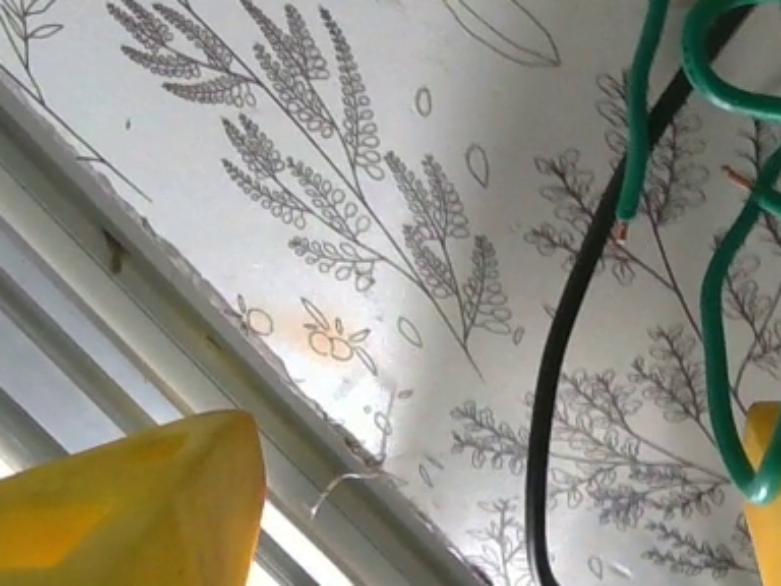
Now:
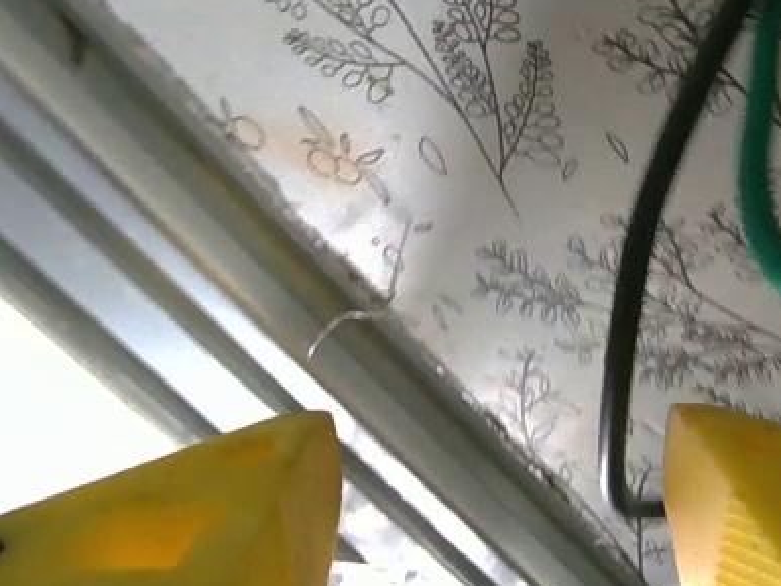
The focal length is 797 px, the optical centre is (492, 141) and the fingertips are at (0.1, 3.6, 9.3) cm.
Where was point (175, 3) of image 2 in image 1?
[203, 221]
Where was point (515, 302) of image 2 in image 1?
[487, 456]
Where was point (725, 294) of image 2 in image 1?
[657, 435]
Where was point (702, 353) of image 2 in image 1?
[649, 491]
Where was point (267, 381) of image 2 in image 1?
[271, 549]
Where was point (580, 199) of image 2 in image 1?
[529, 360]
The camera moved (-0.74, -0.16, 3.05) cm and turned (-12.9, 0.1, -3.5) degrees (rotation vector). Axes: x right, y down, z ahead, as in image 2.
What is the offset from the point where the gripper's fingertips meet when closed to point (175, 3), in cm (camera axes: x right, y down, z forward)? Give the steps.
Same point in image 1: (203, 221)
Lens distortion: small
With the camera's turn undone = (203, 221) rotated by (12.9, -0.1, 3.5) degrees = (201, 23)
Shift in x = 201 − 175 = 26 px
Pixels from centre = 201 − 492 = -291 px
Depth = (focal length × move right − pixels from centre × move ahead) / shift = (797 × (-0.74) − (-291) × 3.05) / 26 = (-589.78 − (-887.55)) / 26 = 297.77 / 26 = 11.5 cm
Right of the camera = (x − centre x) × depth / focal length = (175 − 492) × 11.5 / 797 = -4.6 cm
Down from the camera = (y − centre y) × depth / focal length = (3 − 141) × 11.5 / 797 = -2.0 cm
From the fingertips = (right, down, depth) − fingertips = (-4.6, -2.0, 11.5) − (0.1, 3.6, 9.3) = (-4.7, -5.6, 2.2) cm
Between the fingers? no
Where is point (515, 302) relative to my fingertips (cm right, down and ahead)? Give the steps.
Same point in image 1: (487, 456)
Lens distortion: small
With the camera's turn undone = (487, 456) rotated by (12.9, -0.1, 3.5) degrees = (473, 262)
Shift in x = 473 − 515 = -42 px
Pixels from centre = 473 − 492 = -19 px
Depth = (focal length × move right − pixels from centre × move ahead) / shift = (797 × (-0.74) − (-19) × 3.05) / (-42) = (-589.78 − (-57.95)) / (-42) = -531.83 / (-42) = 12.7 cm
Right of the camera = (x − centre x) × depth / focal length = (515 − 492) × 12.7 / 797 = 0.4 cm
Down from the camera = (y − centre y) × depth / focal length = (302 − 141) × 12.7 / 797 = 2.6 cm
From the fingertips = (right, down, depth) − fingertips = (0.4, 2.6, 12.7) − (0.1, 3.6, 9.3) = (0.3, -1.0, 3.4) cm
Between the fingers? no
